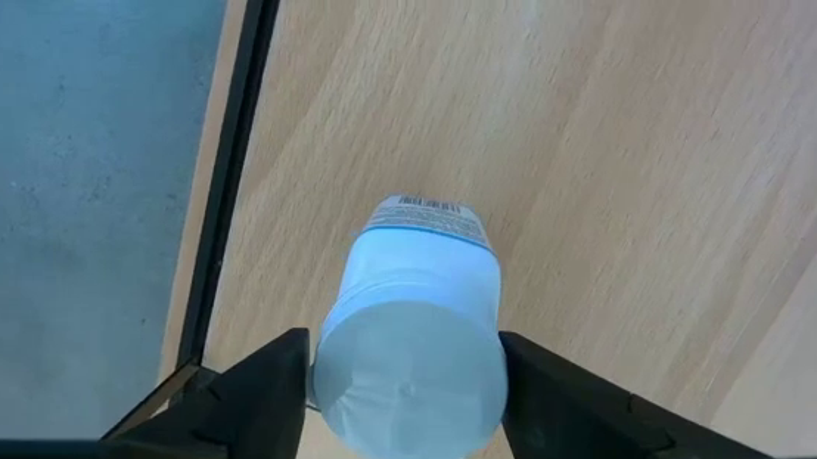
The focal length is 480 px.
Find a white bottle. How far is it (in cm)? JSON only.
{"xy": [410, 374], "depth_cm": 8.7}
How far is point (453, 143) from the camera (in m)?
0.173
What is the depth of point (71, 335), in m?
1.350
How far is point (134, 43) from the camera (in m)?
1.095
